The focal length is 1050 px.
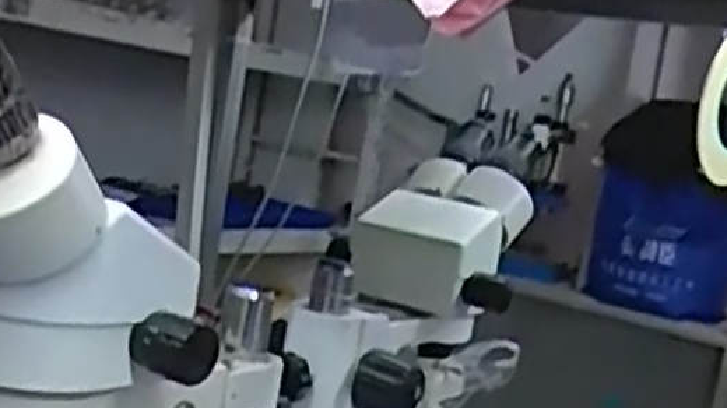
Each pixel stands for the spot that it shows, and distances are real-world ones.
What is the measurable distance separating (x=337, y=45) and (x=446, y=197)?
22.5 centimetres

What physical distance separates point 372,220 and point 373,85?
58.96 inches

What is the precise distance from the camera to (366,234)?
924mm

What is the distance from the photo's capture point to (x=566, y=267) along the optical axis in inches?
93.73

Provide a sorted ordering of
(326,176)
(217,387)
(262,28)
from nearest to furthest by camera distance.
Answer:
(217,387), (262,28), (326,176)

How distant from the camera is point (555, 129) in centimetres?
238.7

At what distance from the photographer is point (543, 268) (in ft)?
8.108

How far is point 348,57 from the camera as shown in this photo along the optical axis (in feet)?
3.556

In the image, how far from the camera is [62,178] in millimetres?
462

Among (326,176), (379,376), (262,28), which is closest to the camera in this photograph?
(379,376)

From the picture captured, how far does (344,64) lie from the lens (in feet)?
3.565

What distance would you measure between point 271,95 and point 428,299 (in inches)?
64.33

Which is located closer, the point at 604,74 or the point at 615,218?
the point at 615,218

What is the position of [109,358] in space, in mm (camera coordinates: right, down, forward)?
(-125, 76, 510)

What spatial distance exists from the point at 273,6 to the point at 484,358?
4.124ft

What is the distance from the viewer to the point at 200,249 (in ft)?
3.660

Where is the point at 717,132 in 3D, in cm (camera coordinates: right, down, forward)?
(33.1, -6.7, 100.3)

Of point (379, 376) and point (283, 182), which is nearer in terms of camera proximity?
point (379, 376)

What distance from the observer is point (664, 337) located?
81.18 inches

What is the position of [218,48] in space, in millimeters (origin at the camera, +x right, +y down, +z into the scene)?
(-149, -160, 1077)

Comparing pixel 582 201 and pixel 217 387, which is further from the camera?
pixel 582 201

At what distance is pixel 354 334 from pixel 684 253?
4.808ft

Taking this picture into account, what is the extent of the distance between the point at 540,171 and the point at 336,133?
0.485 m
